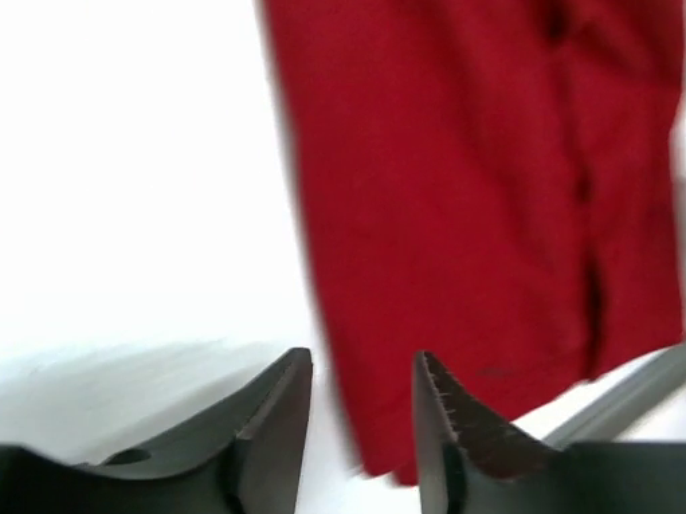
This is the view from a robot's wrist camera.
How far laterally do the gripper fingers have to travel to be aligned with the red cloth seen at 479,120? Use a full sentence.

The side-to-side move that centers the gripper on the red cloth seen at 479,120 is 49 mm right.

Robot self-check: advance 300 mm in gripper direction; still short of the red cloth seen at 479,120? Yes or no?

No

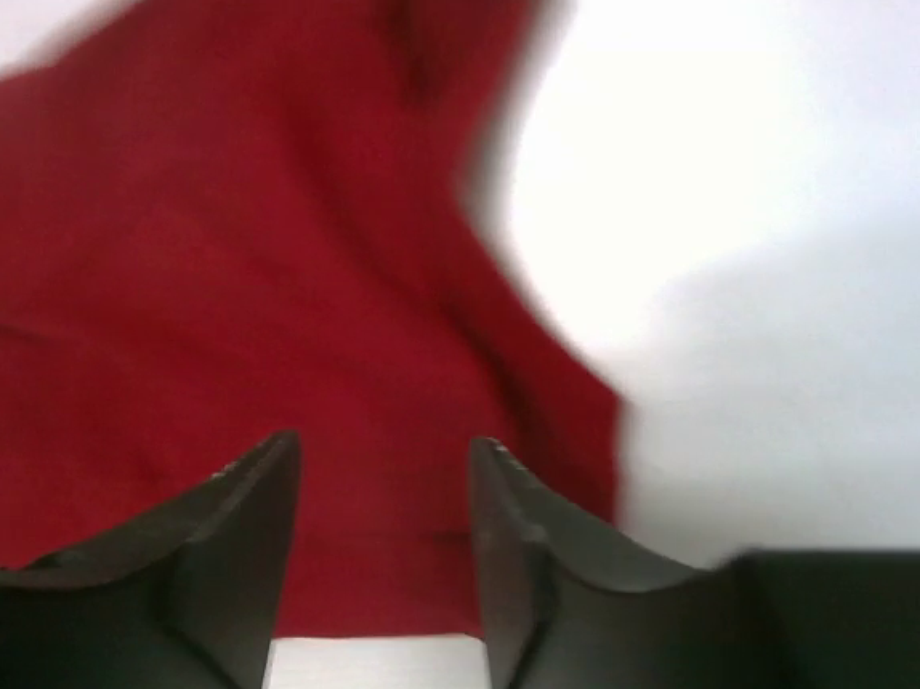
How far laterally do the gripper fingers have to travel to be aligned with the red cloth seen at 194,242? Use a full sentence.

The side-to-side move that centers the gripper on the red cloth seen at 194,242 is 77 mm left.

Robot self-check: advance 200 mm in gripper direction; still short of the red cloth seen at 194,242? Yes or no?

No

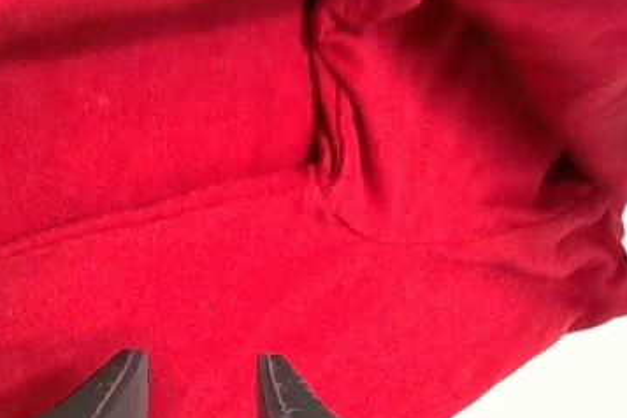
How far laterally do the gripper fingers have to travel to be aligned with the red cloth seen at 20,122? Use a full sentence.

The side-to-side move that centers the gripper on the red cloth seen at 20,122 is 40 mm left.

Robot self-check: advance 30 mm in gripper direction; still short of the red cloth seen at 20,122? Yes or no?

Yes

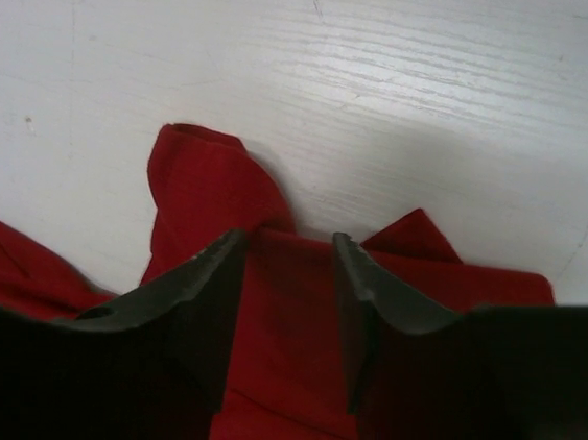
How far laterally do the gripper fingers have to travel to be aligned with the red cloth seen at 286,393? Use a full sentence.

The side-to-side move that centers the gripper on the red cloth seen at 286,393 is 2 mm left.

